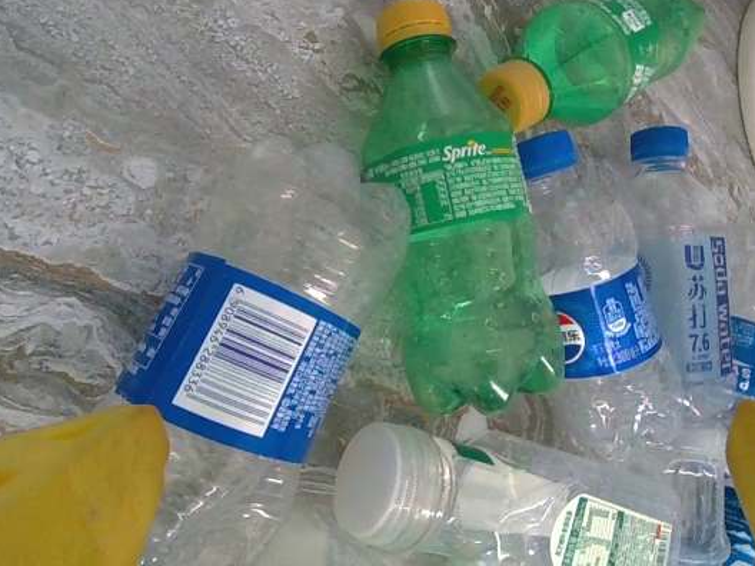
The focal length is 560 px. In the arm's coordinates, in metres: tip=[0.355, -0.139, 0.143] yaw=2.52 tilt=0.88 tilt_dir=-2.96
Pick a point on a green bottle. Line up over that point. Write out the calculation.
Green bottle: pixel (481, 330)
Spot straight below the gripper: (274, 387)
Gap right in the picture ≈ 0.076 m
Gap up in the picture ≈ 0.013 m
Picture right, in the arm's axes = (cos(yaw), sin(yaw)) = (cos(2.52), sin(2.52)) = (-0.813, 0.582)
Picture up, in the arm's axes = (-sin(yaw), cos(yaw)) = (-0.582, -0.813)
Move = gap right × picture right + gap up × picture up = 0.076 × (-0.813, 0.582) + 0.013 × (-0.582, -0.813) = (-0.069, 0.034) m
Target = tip + move = (0.355, -0.139) + (-0.069, 0.034) = (0.286, -0.105) m
Length of the move = √((-0.069)² + 0.034²) = 0.077 m
Lined up to begin with (within 0.02 m)? 0.077 ≥ 0.02, so no
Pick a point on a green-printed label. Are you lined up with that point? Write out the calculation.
Green-printed label: pixel (455, 180)
Spot straight below the gripper: (274, 387)
Gap right in the picture ≈ 0.064 m
Gap up in the picture ≈ 0.064 m
Picture right, in the arm's axes = (cos(yaw), sin(yaw)) = (cos(2.52), sin(2.52)) = (-0.813, 0.582)
Picture up, in the arm's axes = (-sin(yaw), cos(yaw)) = (-0.582, -0.813)
Move = gap right × picture right + gap up × picture up = 0.064 × (-0.813, 0.582) + 0.064 × (-0.582, -0.813) = (-0.089, -0.015) m
Target = tip + move = (0.355, -0.139) + (-0.089, -0.015) = (0.266, -0.154) m
Length of the move = √((-0.089)² + (-0.015)²) = 0.090 m
Lined up (within 0.02 m)? 0.090 ≥ 0.02, so no
